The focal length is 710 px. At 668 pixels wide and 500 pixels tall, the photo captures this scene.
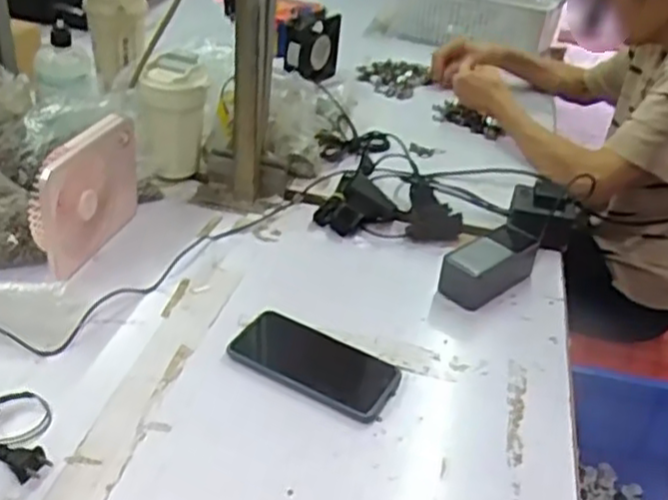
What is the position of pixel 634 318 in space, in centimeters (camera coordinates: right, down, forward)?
(51.6, 11.8, 121.1)

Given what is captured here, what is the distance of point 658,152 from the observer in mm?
1028

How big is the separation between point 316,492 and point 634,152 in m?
0.706

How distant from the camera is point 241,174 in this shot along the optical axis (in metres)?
0.928

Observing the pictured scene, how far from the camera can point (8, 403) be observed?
2.008 feet

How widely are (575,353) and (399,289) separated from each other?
0.583 m

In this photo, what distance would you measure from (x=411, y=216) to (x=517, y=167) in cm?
23.8

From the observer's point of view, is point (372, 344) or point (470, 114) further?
point (470, 114)

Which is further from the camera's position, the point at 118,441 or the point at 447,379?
the point at 447,379

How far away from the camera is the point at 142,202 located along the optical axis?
92.9cm

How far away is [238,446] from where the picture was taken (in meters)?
0.607

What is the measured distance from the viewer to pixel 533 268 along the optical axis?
86.6 centimetres

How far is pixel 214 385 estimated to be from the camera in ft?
2.178

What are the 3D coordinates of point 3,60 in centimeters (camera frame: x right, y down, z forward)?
(-43.9, -25.2, 94.9)

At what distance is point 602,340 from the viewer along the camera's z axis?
123.9 cm

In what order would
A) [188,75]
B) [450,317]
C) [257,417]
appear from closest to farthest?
1. [257,417]
2. [450,317]
3. [188,75]

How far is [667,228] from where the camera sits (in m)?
1.118

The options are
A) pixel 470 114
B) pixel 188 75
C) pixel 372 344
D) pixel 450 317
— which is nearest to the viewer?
pixel 372 344

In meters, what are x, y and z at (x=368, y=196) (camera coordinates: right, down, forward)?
(0.046, -0.071, 0.933)

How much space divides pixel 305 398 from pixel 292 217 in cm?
31.8

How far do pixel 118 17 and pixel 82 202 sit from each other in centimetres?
36.0

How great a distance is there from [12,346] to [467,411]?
1.422ft

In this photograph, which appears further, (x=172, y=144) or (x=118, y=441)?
(x=172, y=144)
